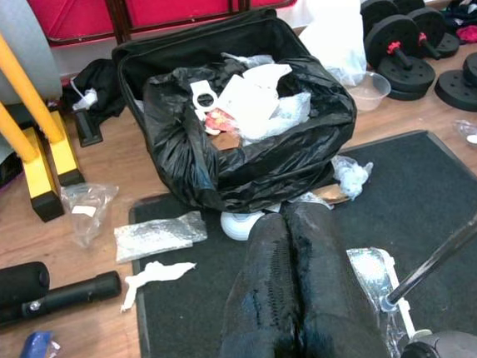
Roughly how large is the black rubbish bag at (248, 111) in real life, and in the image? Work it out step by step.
True size: about 49.6 cm
Edges: (145, 138), (343, 88)
Apparent size = sqrt((343 - 145)^2 + (138 - 88)^2) = 204 px
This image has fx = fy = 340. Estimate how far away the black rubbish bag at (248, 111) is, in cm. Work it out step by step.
Distance = focal length * true size / apparent size = 340 * 49.6 / 204 = 82.7 cm
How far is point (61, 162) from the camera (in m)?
0.899
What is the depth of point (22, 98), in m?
0.826
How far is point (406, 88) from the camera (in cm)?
117.7
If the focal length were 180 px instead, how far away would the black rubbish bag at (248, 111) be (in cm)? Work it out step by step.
Distance = focal length * true size / apparent size = 180 * 49.6 / 204 = 43.8 cm
